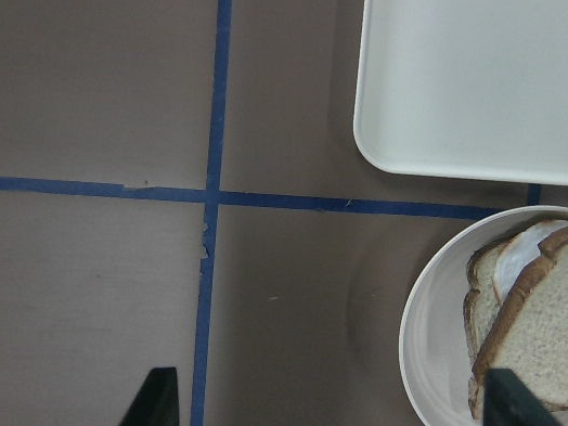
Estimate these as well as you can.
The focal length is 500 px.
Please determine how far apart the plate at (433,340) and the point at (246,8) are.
281 millimetres.
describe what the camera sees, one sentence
A grey-brown surface marked with crossing lines of blue tape, with a white tray at the top right, a white round dish holding a sandwich at the lower right, and dark gripper fingertips at the bottom edge.
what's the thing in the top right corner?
It's a white rectangular tray with rounded corners.
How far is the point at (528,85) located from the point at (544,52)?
26 millimetres.
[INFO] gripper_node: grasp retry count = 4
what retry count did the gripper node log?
4 retries
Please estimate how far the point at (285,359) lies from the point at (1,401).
217 millimetres.
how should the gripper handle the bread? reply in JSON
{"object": "sandwich bread", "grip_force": "low", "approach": "close slowly around the slices", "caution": "soft, squashes and tears easily, keep the slices together"}
